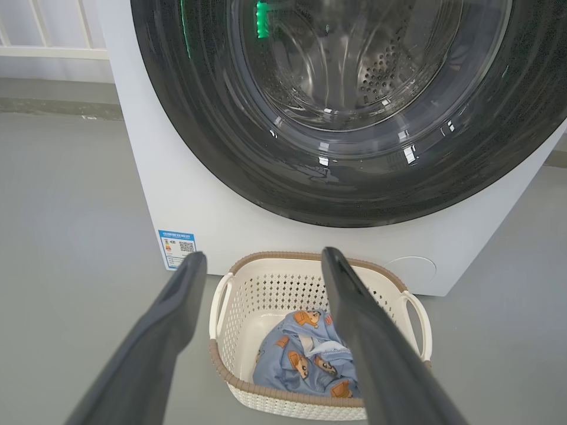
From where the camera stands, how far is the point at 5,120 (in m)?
0.995

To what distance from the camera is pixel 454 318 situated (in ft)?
1.879

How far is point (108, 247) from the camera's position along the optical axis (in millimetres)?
614

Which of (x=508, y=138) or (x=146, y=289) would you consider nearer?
(x=508, y=138)

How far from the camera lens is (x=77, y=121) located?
1032mm

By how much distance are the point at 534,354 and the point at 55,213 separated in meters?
1.040

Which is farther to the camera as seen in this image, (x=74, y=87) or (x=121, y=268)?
(x=74, y=87)

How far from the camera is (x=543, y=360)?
52.2cm

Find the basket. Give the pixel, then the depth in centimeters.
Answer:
[273, 268], 49.7 centimeters

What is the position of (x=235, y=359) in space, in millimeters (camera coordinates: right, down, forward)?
(-74, 226, 449)

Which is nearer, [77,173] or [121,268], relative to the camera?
[121,268]

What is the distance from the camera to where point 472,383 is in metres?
0.481

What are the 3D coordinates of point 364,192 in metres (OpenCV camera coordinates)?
(0.105, -0.026, 0.390)

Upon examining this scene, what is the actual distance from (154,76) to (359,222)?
0.317 meters

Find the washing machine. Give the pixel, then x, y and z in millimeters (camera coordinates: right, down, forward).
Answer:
[172, 177], at (-163, -51, 422)

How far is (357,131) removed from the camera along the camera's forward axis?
0.403 meters

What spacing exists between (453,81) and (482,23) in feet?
0.211

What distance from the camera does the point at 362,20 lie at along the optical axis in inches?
13.12

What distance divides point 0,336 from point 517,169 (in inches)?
32.63
